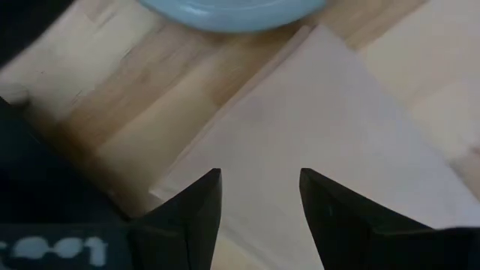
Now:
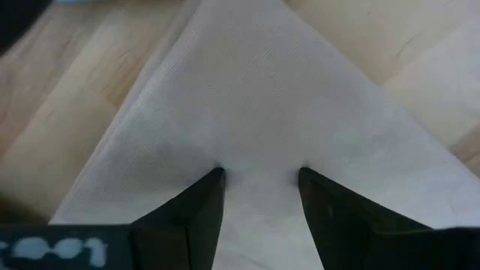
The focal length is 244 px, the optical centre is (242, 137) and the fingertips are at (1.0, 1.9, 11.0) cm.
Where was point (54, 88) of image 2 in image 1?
[175, 86]
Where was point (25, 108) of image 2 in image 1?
[148, 97]
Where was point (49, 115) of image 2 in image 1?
[165, 104]
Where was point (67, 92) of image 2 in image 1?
[183, 90]
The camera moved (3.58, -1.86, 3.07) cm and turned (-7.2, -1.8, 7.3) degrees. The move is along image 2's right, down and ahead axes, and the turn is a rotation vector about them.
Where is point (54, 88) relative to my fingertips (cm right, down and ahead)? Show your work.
Same point in image 1: (175, 86)
Lens distortion: small
Corrected for the turn = (175, 86) rotated by (7.2, 1.8, -7.3) degrees = (173, 62)
Disparity in x = 173 - 54 = 119 px
Pixels from centre = 173 - 242 = -69 px
Depth = (focal length * move right - pixels from centre * move ahead) / disparity = (244 * 3.58 - (-69) * 3.07) / 119 = (873.52 - (-211.83)) / 119 = 1085.35 / 119 = 9.1 cm
Right of the camera ≈ -7.2 cm
Down from the camera ≈ -1.9 cm
Offset = (right, down, depth) - fingertips = (-7.2, -1.9, 9.1) - (1.0, 1.9, 11.0) = (-8.2, -3.8, -1.9) cm
Is that point where the fingertips would close? no
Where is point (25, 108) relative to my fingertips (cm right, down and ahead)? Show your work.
Same point in image 1: (148, 97)
Lens distortion: small
Corrected for the turn = (148, 97) rotated by (7.2, 1.8, -7.3) degrees = (148, 78)
Disparity in x = 148 - 25 = 123 px
Pixels from centre = 148 - 242 = -94 px
Depth = (focal length * move right - pixels from centre * move ahead) / disparity = (244 * 3.58 - (-94) * 3.07) / 123 = (873.52 - (-288.58)) / 123 = 1162.1 / 123 = 9.4 cm
Right of the camera = (x - centre x) * depth / focal length = (25 - 242) * 9.4 / 244 = -8.4 cm
Down from the camera = (y - centre y) * depth / focal length = (108 - 137) * 9.4 / 244 = -1.1 cm
Offset = (right, down, depth) - fingertips = (-8.4, -1.1, 9.4) - (1.0, 1.9, 11.0) = (-9.4, -3.0, -1.6) cm
Is that point where the fingertips would close? no
